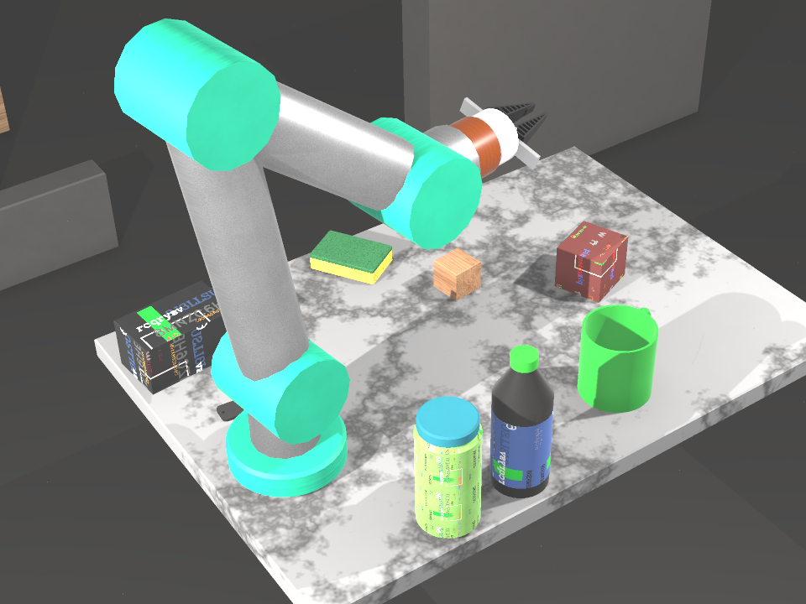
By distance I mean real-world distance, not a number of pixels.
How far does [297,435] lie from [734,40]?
305.2cm

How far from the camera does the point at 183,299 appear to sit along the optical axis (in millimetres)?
1741

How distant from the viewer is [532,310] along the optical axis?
1.82 m

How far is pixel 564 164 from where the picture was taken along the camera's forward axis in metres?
2.09

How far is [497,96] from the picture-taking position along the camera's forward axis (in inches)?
134.72

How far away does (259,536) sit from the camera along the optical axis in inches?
60.00

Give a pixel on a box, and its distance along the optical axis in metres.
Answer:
(591, 261), 1.796 metres

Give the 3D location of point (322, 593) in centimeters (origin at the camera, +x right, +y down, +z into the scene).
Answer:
(-8.2, 30.0, 146.1)

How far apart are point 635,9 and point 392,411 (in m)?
2.14

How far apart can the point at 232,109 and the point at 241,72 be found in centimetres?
3.4

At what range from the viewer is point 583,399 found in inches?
66.25

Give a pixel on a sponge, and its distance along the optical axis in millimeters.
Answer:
(351, 257), 1875 millimeters

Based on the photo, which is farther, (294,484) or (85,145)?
(85,145)

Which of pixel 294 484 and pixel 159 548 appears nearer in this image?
pixel 294 484

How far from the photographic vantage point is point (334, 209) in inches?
140.35

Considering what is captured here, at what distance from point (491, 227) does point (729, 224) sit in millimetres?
1661

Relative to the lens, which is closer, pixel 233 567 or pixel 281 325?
pixel 281 325

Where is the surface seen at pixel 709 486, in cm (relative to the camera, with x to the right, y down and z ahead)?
(60.2, 36.2, 278.6)

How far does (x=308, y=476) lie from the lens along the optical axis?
1.55 meters
